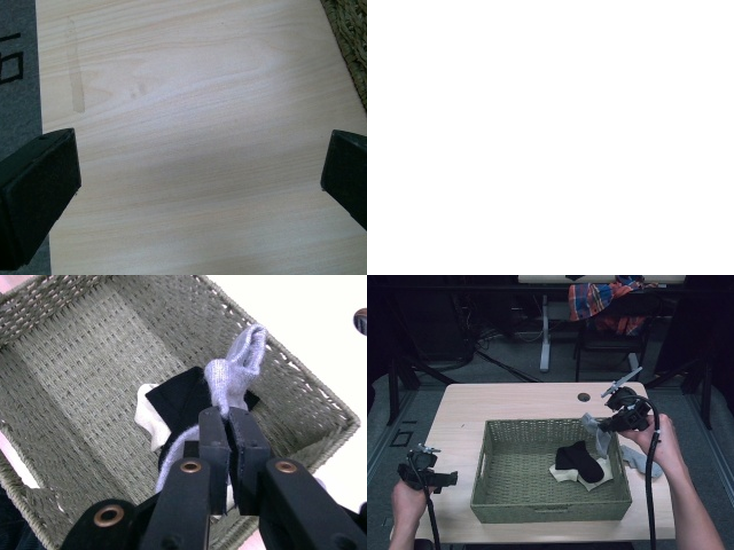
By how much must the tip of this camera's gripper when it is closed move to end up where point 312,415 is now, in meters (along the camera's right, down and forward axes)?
(0.117, -0.003, 0.138)

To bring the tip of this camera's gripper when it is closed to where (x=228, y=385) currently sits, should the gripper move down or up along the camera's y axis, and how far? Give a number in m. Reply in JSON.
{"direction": "up", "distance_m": 0.021}

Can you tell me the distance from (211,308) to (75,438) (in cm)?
23.4

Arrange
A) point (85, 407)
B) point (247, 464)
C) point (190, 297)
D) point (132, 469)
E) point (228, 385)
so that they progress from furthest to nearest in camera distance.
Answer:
point (85, 407) → point (132, 469) → point (190, 297) → point (228, 385) → point (247, 464)

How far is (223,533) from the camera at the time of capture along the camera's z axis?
219mm

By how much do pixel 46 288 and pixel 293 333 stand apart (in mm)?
343

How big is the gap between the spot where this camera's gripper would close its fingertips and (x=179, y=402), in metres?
0.194

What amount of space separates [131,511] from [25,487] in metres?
0.210

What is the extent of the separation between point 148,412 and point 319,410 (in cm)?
19.4

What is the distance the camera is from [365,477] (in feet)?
0.987

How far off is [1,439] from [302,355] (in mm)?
422

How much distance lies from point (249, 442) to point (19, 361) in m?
0.388

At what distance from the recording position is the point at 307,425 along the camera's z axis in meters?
0.270

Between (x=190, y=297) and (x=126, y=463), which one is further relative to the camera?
(x=126, y=463)

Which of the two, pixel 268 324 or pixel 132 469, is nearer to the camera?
pixel 132 469

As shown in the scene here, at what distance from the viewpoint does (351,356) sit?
33.9 cm

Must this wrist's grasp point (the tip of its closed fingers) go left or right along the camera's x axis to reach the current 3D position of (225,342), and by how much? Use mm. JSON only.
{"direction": "right", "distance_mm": 34}

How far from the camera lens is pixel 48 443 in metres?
0.335

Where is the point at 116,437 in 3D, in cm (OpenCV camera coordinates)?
(-8.6, 3.2, 33.0)

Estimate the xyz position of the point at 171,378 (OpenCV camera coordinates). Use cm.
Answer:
(-1.5, -4.3, 31.9)

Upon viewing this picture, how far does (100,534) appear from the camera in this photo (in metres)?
0.053

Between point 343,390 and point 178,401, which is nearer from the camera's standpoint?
point 178,401

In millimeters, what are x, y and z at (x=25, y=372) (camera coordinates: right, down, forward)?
(-218, -56, 360)

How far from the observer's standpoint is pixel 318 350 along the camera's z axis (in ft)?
1.131

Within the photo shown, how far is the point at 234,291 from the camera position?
0.373 metres

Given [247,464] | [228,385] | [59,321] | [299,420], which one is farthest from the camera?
[59,321]

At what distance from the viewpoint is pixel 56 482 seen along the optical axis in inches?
11.04
